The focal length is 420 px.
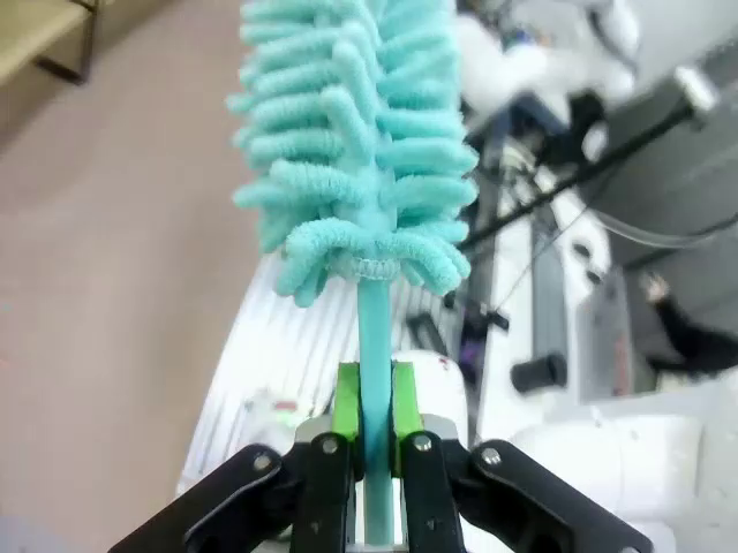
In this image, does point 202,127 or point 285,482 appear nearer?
point 285,482

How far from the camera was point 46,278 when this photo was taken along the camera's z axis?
1.402ft

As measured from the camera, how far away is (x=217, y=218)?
60.2 cm

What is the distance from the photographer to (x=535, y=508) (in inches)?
3.30

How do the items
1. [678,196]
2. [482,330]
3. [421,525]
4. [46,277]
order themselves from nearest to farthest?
[421,525]
[46,277]
[482,330]
[678,196]

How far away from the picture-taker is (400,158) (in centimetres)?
11.2

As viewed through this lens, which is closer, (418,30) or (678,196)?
(418,30)

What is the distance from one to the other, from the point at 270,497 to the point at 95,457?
44.4cm

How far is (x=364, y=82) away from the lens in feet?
0.342

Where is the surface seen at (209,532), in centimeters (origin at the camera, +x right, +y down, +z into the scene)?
(-3.7, 5.8, 8.1)

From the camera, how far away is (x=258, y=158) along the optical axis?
0.115m

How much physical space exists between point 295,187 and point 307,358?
67.2 cm

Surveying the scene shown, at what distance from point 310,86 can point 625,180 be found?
11.489ft

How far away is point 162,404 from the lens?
0.462m

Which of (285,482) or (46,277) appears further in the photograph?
(46,277)

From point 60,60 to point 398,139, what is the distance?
2.568 ft

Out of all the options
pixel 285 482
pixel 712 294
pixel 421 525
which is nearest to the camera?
pixel 421 525

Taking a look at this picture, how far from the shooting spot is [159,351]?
48.6 centimetres

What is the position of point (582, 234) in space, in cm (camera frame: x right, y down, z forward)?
(75.6, -17.3, 135.3)

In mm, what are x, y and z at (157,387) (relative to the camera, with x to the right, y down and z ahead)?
(-265, 131, 467)

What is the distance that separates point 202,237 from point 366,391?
1.703ft

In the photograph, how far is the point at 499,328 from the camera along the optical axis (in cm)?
91.1

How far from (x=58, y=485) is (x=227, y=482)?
45.4 cm
